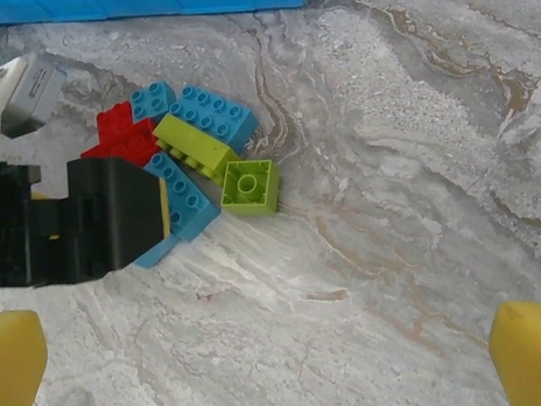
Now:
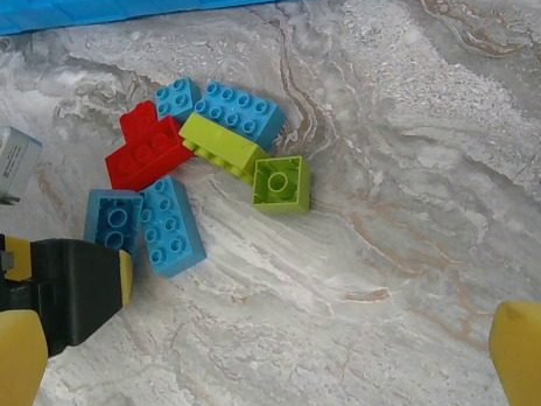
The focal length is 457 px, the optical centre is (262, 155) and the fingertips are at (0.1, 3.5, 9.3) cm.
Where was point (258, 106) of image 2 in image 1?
[231, 111]
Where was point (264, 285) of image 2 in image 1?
[229, 283]
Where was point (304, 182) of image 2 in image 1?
[272, 185]
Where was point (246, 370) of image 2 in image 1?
[207, 365]
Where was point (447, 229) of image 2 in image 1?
[404, 234]
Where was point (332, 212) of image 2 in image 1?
[298, 215]
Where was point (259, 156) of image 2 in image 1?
[230, 159]
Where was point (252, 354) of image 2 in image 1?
[214, 350]
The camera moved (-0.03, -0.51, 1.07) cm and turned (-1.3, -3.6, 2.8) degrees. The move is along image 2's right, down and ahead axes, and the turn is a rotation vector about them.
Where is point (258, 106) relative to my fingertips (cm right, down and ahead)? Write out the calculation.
In image 1: (231, 111)
Lens distortion: small
Without the rotation = (231, 111) rotated by (1.3, 3.6, -2.8) degrees = (257, 101)
Disparity in y = 101 - 106 = -5 px, too small to triangulate
Depth ≈ 31.7 cm
Right of the camera = (x - centre x) * depth / focal length = (258 - 262) * 31.7 / 457 = -0.3 cm
Down from the camera = (y - centre y) * depth / focal length = (106 - 155) * 31.7 / 457 = -3.4 cm
From the fingertips = (right, down, depth) - fingertips = (-0.3, -3.4, 31.7) - (0.1, 3.5, 9.3) = (-0.4, -6.9, 22.4) cm
Between the fingers? no
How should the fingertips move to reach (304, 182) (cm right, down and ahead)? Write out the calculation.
In image 1: (272, 185)
Lens distortion: small
Without the rotation = (272, 185) rotated by (1.3, 3.6, -2.8) degrees = (302, 173)
Disparity in y = 173 - 182 = -9 px, too small to triangulate
Depth ≈ 28.6 cm
Right of the camera = (x - centre x) * depth / focal length = (304 - 262) * 28.6 / 457 = 2.6 cm
Down from the camera = (y - centre y) * depth / focal length = (182 - 155) * 28.6 / 457 = 1.7 cm
From the fingertips = (right, down, depth) - fingertips = (2.6, 1.7, 28.6) - (0.1, 3.5, 9.3) = (2.5, -1.8, 19.3) cm
Between the fingers? no
